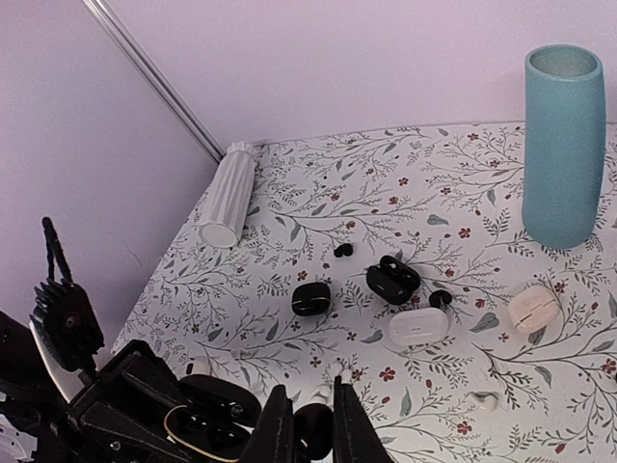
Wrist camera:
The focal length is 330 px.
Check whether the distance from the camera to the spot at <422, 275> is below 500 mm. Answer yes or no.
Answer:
Yes
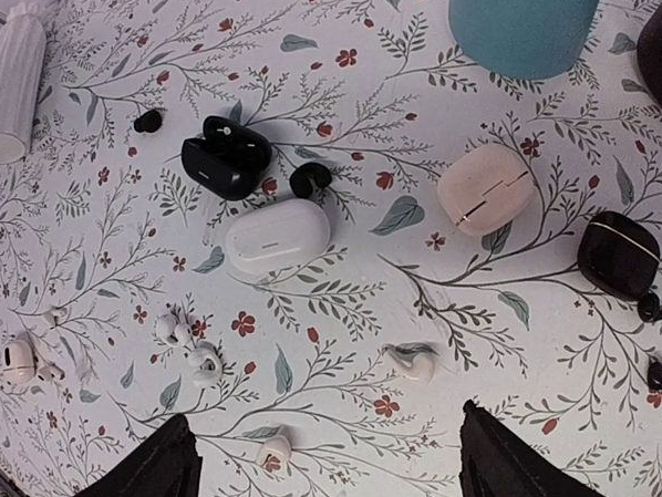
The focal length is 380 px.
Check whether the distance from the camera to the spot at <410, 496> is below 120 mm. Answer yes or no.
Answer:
No
